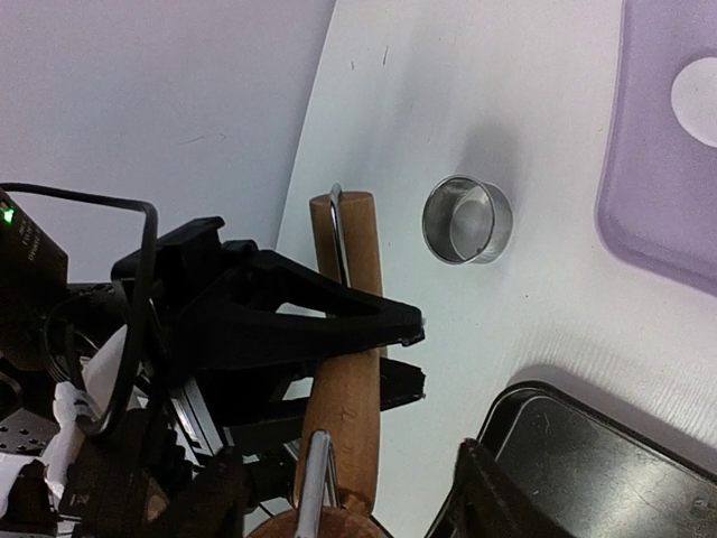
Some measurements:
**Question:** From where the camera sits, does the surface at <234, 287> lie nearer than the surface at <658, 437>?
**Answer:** yes

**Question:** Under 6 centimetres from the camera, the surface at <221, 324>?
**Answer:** no

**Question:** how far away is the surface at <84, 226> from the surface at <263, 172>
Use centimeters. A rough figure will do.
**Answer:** approx. 27 centimetres

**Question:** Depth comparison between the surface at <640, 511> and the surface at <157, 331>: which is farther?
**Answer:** the surface at <640, 511>

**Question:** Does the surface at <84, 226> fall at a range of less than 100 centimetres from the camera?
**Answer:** yes

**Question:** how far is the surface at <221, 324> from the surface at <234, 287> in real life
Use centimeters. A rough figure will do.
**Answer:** approx. 3 centimetres

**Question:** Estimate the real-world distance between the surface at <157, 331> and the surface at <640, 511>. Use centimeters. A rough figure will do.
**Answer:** approx. 32 centimetres

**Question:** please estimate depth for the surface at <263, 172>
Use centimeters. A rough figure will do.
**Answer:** approx. 55 centimetres

